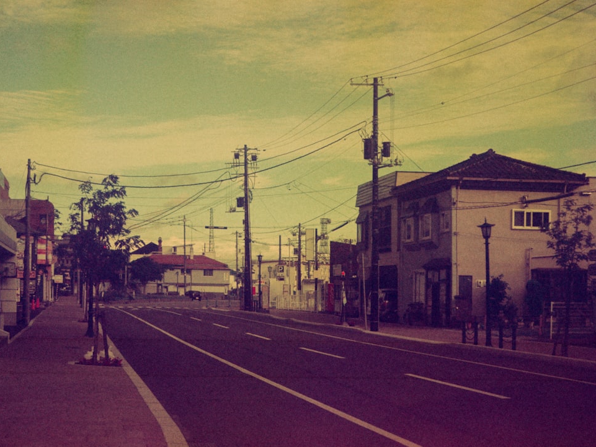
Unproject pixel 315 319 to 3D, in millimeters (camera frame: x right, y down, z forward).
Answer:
(1112, 6163, 48000)

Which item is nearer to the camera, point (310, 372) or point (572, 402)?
point (572, 402)

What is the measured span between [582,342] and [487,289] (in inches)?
174

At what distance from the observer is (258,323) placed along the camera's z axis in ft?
136

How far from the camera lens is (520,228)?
134ft

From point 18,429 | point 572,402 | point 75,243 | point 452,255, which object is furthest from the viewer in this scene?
point 452,255

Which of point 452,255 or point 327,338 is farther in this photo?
point 452,255

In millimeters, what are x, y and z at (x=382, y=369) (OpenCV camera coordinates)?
(1983, 3417, 17511)

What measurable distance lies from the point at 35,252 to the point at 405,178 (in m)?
30.1

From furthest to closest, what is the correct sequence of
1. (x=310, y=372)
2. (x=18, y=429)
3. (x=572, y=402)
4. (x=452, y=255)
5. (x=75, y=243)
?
(x=452, y=255), (x=75, y=243), (x=310, y=372), (x=572, y=402), (x=18, y=429)

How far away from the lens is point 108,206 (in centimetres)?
2549

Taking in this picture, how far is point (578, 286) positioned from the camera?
40458 mm

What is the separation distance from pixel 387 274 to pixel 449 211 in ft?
34.7

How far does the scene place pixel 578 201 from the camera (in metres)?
41.4

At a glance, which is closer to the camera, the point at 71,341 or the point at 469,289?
the point at 71,341

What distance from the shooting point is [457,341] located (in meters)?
28.9

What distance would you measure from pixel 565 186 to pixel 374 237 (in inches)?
494

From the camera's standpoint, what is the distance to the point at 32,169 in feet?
143

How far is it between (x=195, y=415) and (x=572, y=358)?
1450cm

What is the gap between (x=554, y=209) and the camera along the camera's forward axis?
41.5 metres

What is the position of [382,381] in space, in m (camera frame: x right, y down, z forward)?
(1.71, 3.19, 15.12)

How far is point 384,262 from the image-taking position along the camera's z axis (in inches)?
2021

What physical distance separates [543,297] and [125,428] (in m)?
34.1
